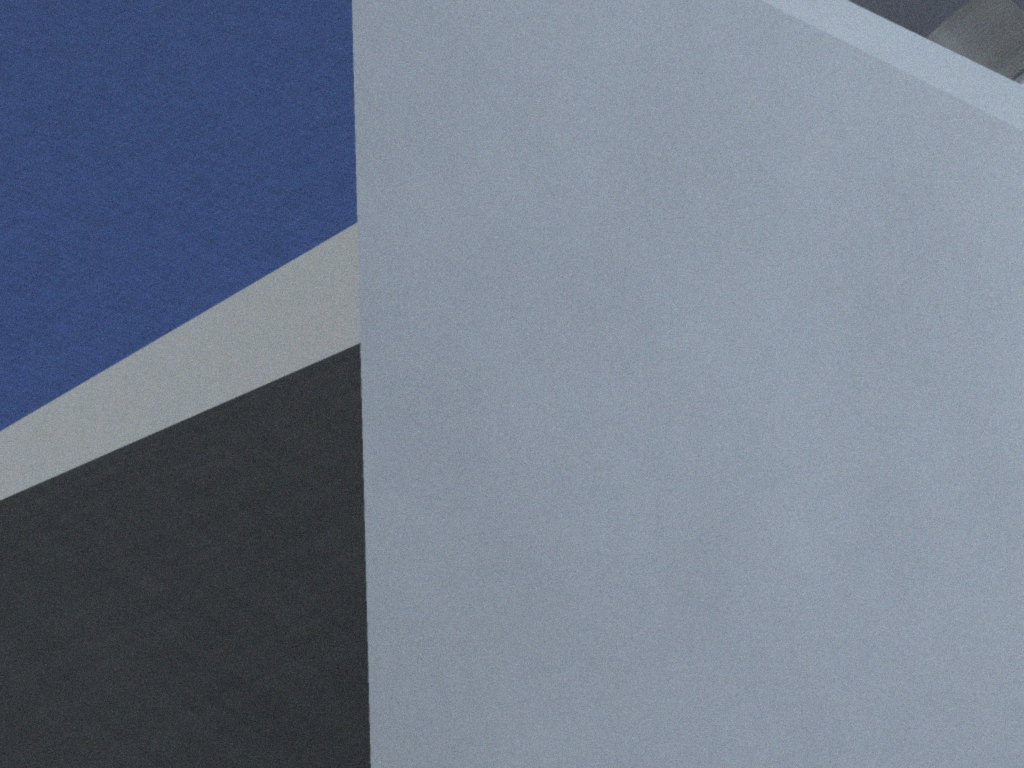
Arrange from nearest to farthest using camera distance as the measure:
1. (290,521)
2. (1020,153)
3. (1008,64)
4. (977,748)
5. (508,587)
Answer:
(1020,153)
(977,748)
(1008,64)
(508,587)
(290,521)

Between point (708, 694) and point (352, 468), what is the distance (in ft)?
0.89

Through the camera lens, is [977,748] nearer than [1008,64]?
Yes

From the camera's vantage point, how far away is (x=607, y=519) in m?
0.46

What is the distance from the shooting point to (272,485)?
0.70 m

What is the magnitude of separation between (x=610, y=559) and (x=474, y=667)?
0.05 meters

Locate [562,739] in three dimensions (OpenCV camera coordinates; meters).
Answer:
(0.008, 0.057, 0.488)

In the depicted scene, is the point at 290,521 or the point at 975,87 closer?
the point at 975,87

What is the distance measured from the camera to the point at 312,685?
63.6 cm

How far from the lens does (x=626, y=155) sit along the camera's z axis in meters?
0.42

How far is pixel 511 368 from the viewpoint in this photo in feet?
1.53

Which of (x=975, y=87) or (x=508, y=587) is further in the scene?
(x=508, y=587)

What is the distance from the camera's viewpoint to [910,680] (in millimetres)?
406

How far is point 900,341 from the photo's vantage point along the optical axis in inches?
15.22

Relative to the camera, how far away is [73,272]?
268.6 centimetres

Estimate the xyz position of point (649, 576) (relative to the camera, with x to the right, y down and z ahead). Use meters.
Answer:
(0.020, 0.028, 0.452)

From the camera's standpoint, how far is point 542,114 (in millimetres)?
439

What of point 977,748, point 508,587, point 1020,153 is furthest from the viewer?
point 508,587

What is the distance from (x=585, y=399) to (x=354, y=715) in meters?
0.19

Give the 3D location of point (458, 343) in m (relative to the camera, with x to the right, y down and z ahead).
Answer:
(-0.008, -0.006, 0.478)

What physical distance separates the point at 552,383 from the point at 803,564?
0.190 feet

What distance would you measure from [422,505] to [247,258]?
7.289ft
